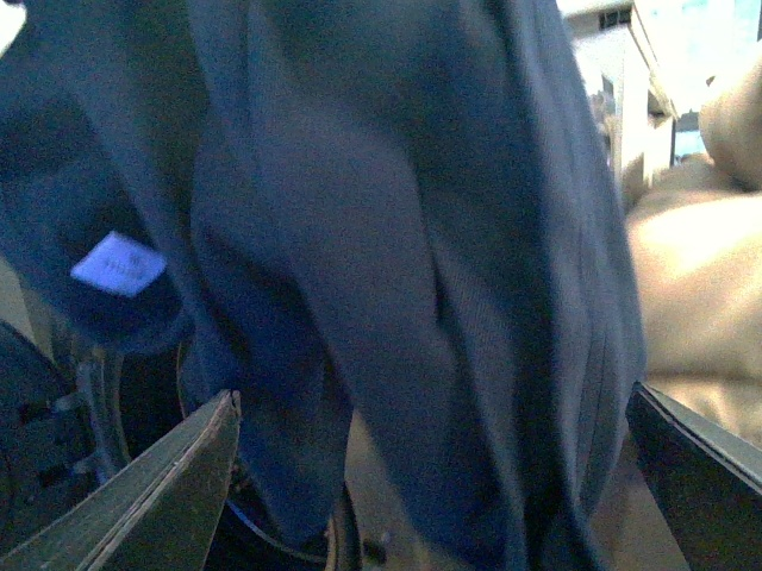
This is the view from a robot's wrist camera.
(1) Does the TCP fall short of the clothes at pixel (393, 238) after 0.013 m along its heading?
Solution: yes
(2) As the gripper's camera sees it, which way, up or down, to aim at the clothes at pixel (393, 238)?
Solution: up
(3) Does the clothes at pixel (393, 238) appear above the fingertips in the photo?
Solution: yes
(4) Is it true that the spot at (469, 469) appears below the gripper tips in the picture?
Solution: yes
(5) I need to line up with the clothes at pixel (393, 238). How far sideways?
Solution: left 0.005 m
